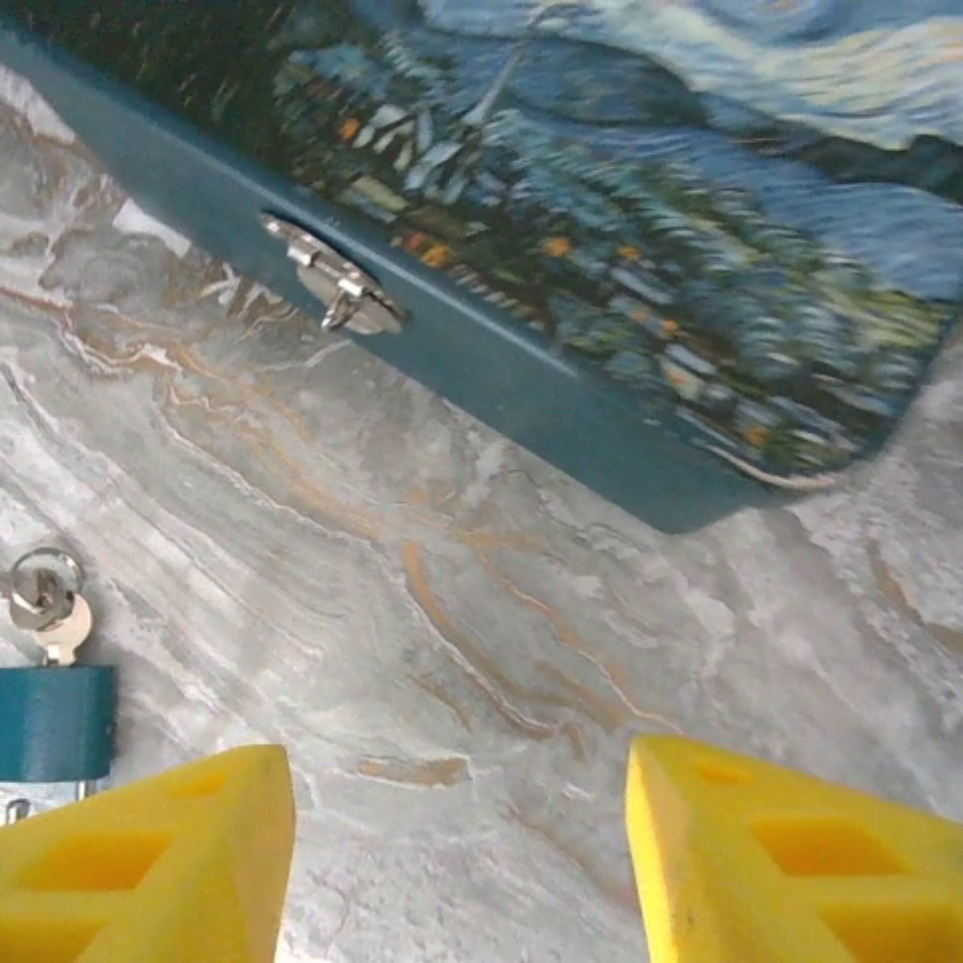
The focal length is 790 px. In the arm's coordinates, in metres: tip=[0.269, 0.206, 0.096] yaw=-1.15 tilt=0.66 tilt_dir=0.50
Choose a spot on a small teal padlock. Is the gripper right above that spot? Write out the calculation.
Small teal padlock: at (53, 723)
Spot straight below the gripper: (482, 720)
Gap right in the picture ≈ -0.093 m
Gap up in the picture ≈ 0.001 m
Picture right, in the arm's axes = (cos(yaw), sin(yaw)) = (cos(-1.15), sin(-1.15)) = (0.408, -0.913)
Picture up, in the arm's axes = (-sin(yaw), cos(yaw)) = (0.913, 0.408)
Move = gap right * picture right + gap up * picture up = -0.093 * (0.408, -0.913) + 0.001 * (0.913, 0.408) = (-0.037, 0.085) m
Target = tip + move = (0.269, 0.206) + (-0.037, 0.085) = (0.232, 0.291) m
Distance to move = sqrt((-0.037)^2 + 0.085^2) = 0.093 m
Lined up (within 0.02 m)? 0.093 >= 0.02, so no
